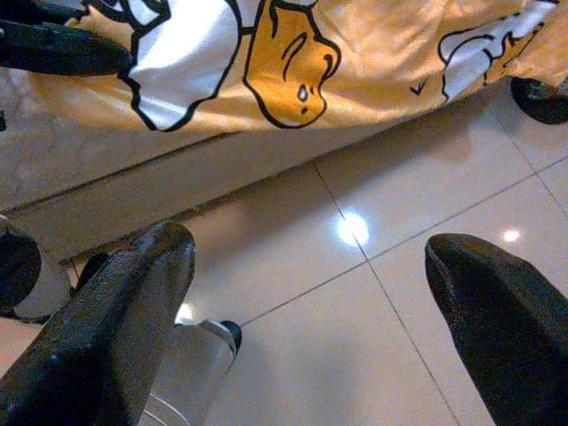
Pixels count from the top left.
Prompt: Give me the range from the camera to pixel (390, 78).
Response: Its depth is about 46.7 cm.

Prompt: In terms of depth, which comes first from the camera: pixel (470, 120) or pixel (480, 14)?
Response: The nearer one is pixel (480, 14).

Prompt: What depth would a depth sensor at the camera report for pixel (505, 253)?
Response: I'd say 8.0 cm.

